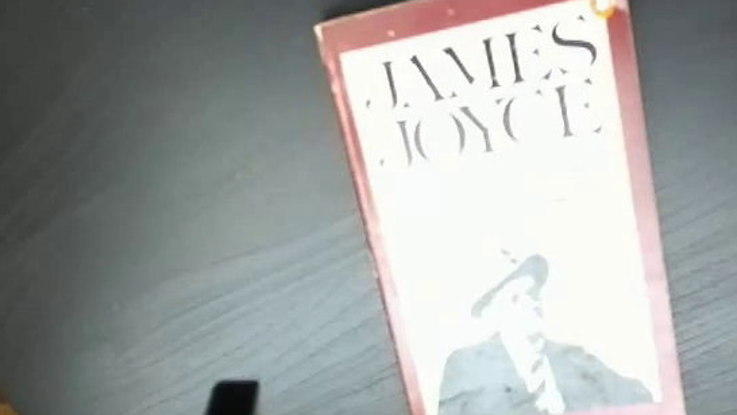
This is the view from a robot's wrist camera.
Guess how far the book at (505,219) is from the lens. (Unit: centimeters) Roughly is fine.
39
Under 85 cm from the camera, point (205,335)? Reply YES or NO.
YES
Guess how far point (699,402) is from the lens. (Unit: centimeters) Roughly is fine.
40
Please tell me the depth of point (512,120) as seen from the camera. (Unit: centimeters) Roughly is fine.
38
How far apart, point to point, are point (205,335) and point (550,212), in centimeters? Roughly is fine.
15
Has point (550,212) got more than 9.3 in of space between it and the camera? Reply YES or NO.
YES
